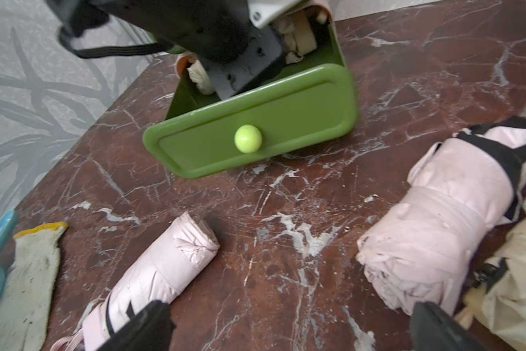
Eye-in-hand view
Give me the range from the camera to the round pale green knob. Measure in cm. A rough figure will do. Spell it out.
twenty-three centimetres
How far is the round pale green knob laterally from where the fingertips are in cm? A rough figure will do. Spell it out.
four centimetres to the left
